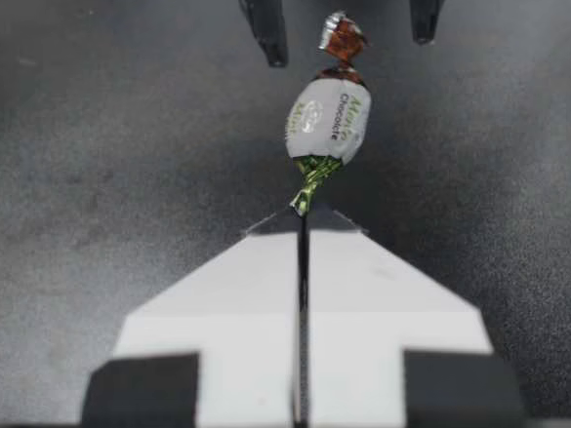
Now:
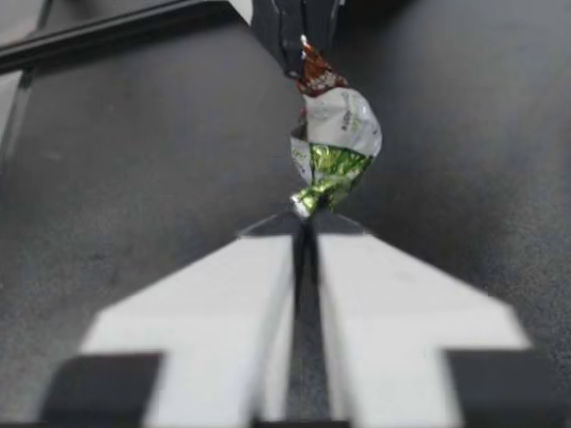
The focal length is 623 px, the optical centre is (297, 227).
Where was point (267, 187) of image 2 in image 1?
[261, 119]
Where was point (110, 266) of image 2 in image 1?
[88, 191]
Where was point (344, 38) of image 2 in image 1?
out of view
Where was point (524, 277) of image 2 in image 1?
[524, 242]
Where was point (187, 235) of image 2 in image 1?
[173, 164]
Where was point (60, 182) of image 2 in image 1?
[32, 92]
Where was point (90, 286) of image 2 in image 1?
[65, 211]
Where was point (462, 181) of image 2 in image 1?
[468, 132]
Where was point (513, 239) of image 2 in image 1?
[517, 200]
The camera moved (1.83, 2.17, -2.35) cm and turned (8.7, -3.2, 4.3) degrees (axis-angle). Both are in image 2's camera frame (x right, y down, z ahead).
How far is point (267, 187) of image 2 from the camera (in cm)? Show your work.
Match in image 1: (261, 119)
Lens distortion: small
Without the rotation = (261, 119) rotated by (-8.7, 3.2, -4.3) degrees = (292, 216)
Disparity in y = 216 - 187 = 29 px
Pixels from centre = 216 - 227 = -11 px
Depth = (focal length * move down - pixels from centre * move ahead) / disparity = (623 * 2.17 - (-11) * (-2.35)) / 29 = (1351.91 - 25.85) / 29 = 1326.06 / 29 = 45.7 cm
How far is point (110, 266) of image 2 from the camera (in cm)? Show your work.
Match in image 1: (88, 191)
Lens distortion: small
Without the rotation = (88, 191) rotated by (-8.7, 3.2, -4.3) degrees = (127, 300)
Disparity in y = 300 - 266 = 34 px
Pixels from centre = 300 - 227 = 73 px
Depth = (focal length * move down - pixels from centre * move ahead) / disparity = (623 * 2.17 - 73 * (-2.35)) / 34 = (1351.91 - (-171.55)) / 34 = 1523.46 / 34 = 44.8 cm
